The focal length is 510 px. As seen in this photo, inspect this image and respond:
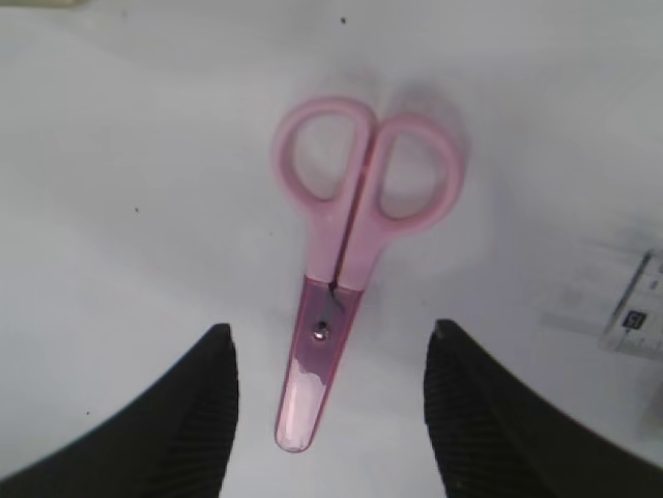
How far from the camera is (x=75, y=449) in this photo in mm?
71

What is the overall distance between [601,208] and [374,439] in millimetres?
107

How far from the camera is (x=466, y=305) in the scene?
15.7 cm

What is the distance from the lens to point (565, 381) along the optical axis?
6.37 inches

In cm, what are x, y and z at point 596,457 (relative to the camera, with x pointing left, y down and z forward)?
(-3.4, 3.0, 6.7)

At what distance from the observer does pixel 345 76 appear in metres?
0.137

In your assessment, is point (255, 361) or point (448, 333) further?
point (255, 361)

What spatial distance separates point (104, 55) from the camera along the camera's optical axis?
0.143 m

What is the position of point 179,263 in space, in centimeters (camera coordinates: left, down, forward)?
(5.0, 1.1, 16.4)

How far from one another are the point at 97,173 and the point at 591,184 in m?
0.143

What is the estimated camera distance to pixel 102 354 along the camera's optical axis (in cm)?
18.1

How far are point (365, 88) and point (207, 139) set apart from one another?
0.157 ft

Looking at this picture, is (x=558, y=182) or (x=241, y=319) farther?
(x=241, y=319)

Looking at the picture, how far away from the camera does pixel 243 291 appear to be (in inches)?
6.49

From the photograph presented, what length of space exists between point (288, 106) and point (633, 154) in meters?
0.093

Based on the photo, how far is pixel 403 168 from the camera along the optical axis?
14.4cm

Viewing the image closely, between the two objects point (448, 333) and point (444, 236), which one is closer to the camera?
point (448, 333)

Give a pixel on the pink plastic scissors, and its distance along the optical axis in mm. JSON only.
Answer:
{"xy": [346, 250], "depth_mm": 154}
